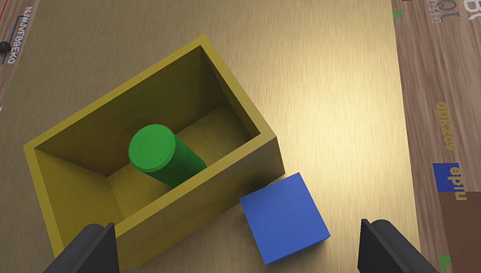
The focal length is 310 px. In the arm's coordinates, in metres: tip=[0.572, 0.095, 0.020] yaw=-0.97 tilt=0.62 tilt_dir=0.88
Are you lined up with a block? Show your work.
Block: at (283, 218)
Spot straight below the gripper: (263, 249)
Offset right in the image ≈ 0.017 m
Offset up in the image ≈ 0.014 m
Image right, in the arm's axes = (cos(yaw), sin(yaw)) = (cos(-0.97), sin(-0.97)) = (0.565, -0.825)
Image up, in the arm's axes = (-sin(yaw), cos(yaw)) = (0.825, 0.565)
Move = offset right · image right + offset up · image up = 0.017 · (0.565, -0.825) + 0.014 · (0.825, 0.565) = (0.021, -0.006) m
Target = tip + move = (0.572, 0.095) + (0.021, -0.006) = (0.593, 0.089) m
Length of the move = √(0.021² + (-0.006)²) = 0.022 m
Lined up (within 0.02 m)? 0.022 ≥ 0.02, so no
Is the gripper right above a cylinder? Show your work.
Cylinder: at (163, 156)
Spot straight below the gripper: (263, 249)
Offset right in the image ≈ -0.042 m
Offset up in the image ≈ 0.045 m
Image right, in the arm's axes = (cos(yaw), sin(yaw)) = (cos(-0.97), sin(-0.97)) = (0.565, -0.825)
Image up, in the arm's axes = (-sin(yaw), cos(yaw)) = (0.825, 0.565)
Move = offset right · image right + offset up · image up = -0.042 · (0.565, -0.825) + 0.045 · (0.825, 0.565) = (0.013, 0.060) m
Target = tip + move = (0.572, 0.095) + (0.013, 0.060) = (0.585, 0.155) m
Length of the move = √(0.013² + 0.060²) = 0.061 m
Lined up (within 0.02 m)? 0.061 ≥ 0.02, so no
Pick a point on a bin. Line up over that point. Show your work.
Bin: at (104, 176)
Spot straight below the gripper: (263, 249)
Offset right in the image ≈ -0.115 m
Offset up in the image ≈ 0.053 m
Image right, in the arm's axes = (cos(yaw), sin(yaw)) = (cos(-0.97), sin(-0.97)) = (0.565, -0.825)
Image up, in the arm's axes = (-sin(yaw), cos(yaw)) = (0.825, 0.565)
Move = offset right · image right + offset up · image up = -0.115 · (0.565, -0.825) + 0.053 · (0.825, 0.565) = (-0.021, 0.125) m
Target = tip + move = (0.572, 0.095) + (-0.021, 0.125) = (0.551, 0.220) m
Length of the move = √((-0.021)² + 0.125²) = 0.127 m
Already lined up (within 0.02 m)? 0.127 ≥ 0.02, so no
